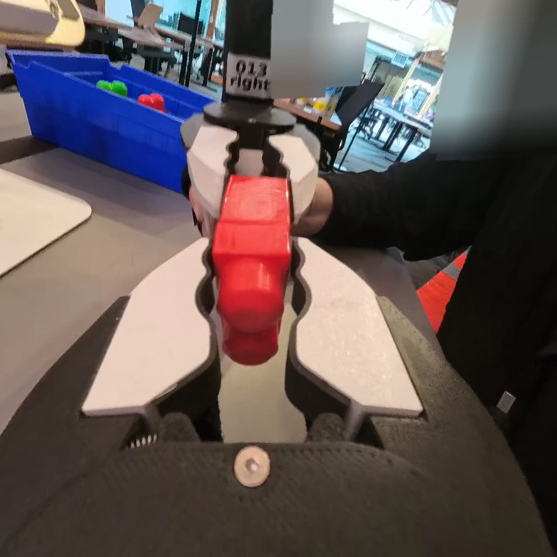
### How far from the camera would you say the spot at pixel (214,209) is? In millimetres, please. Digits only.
140

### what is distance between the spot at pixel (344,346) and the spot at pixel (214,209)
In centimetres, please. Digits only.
9.5

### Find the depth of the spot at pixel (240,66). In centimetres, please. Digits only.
21.0

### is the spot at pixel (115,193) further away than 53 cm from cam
nope

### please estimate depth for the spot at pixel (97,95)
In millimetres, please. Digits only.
332

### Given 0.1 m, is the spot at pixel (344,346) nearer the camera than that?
yep

